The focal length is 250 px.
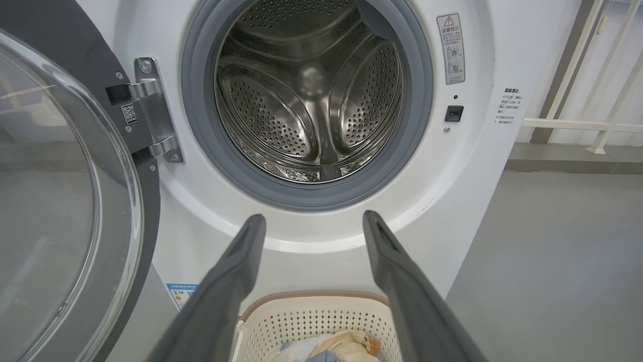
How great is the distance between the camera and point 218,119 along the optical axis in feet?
1.100

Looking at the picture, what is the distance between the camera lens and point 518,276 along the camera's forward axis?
2.129ft

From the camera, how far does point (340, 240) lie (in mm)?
438

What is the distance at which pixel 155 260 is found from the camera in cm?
43.2

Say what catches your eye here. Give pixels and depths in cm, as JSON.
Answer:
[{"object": "bare steel drum", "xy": [311, 95], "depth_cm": 62.4}, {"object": "white washing machine", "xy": [482, 166], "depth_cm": 35.8}, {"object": "cream basket", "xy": [321, 316], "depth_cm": 47.3}]

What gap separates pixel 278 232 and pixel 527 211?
974mm

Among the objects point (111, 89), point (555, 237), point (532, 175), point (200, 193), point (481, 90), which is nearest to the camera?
point (111, 89)

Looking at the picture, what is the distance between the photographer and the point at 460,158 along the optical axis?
35.9cm

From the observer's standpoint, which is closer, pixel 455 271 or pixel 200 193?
pixel 200 193

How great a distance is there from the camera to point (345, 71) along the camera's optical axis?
59.3 cm

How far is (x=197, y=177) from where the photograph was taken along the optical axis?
36.9 centimetres

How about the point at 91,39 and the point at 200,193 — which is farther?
the point at 200,193

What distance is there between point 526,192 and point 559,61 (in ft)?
2.224

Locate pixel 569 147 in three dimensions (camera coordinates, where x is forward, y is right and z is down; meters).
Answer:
(1.306, 1.359, -0.161)

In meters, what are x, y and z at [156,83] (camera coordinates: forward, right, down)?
(0.294, -0.196, -0.111)

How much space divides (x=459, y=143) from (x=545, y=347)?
1.638ft

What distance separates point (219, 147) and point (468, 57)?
34.0 centimetres

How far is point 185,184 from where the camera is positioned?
1.219 ft
